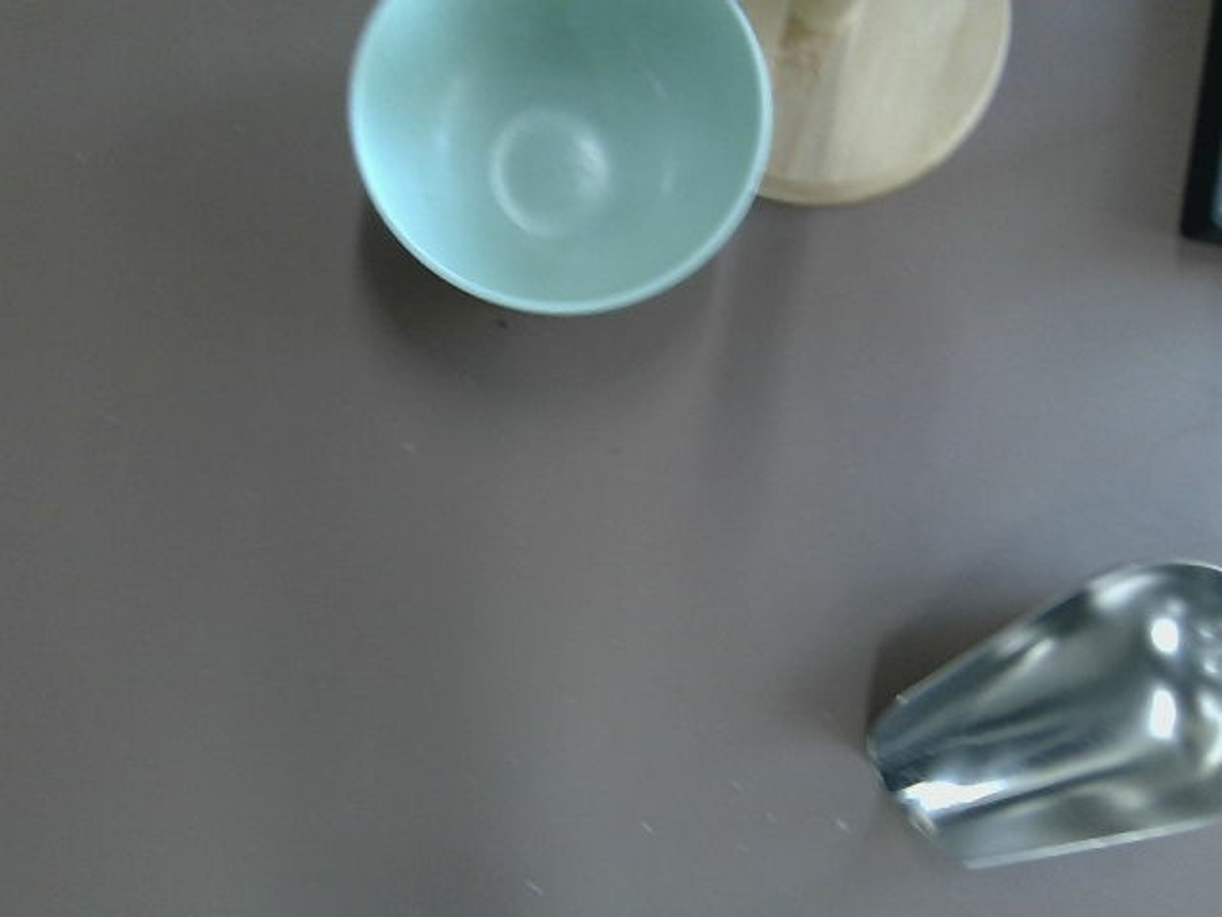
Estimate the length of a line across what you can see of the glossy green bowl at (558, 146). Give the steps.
True span ~ 13.5 cm
Edges: (354, 157), (768, 157)
Apparent span = 768 - 354 = 414 px
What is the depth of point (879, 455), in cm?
34.7
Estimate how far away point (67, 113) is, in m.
0.333
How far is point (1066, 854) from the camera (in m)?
0.347
